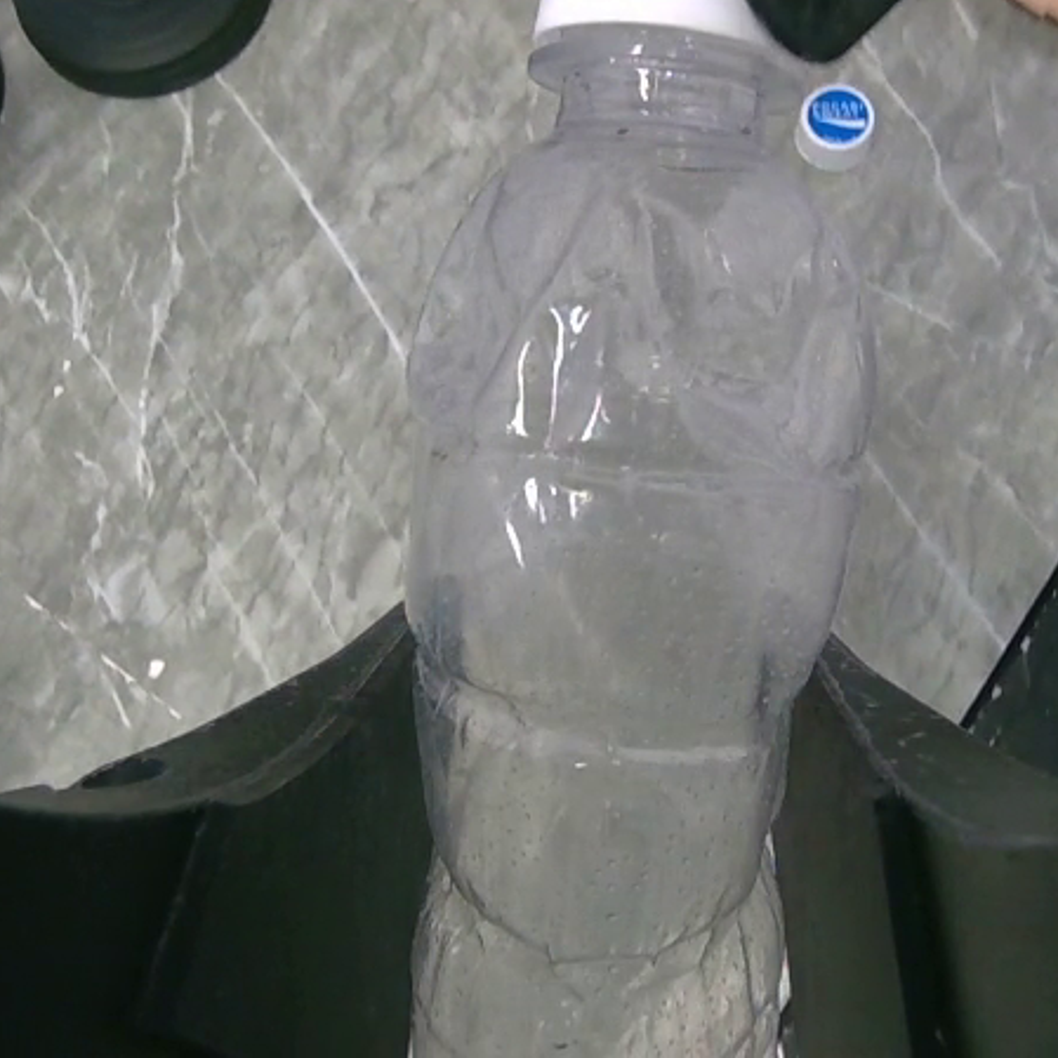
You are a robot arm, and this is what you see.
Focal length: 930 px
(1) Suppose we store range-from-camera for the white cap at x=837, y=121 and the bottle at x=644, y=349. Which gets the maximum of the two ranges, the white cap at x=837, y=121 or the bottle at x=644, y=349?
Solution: The white cap
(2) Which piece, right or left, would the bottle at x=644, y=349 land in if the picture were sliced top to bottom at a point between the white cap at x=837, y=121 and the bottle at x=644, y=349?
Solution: Left
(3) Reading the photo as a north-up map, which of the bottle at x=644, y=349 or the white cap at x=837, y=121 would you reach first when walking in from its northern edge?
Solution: The white cap
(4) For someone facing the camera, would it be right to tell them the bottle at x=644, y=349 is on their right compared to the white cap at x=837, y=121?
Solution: Yes
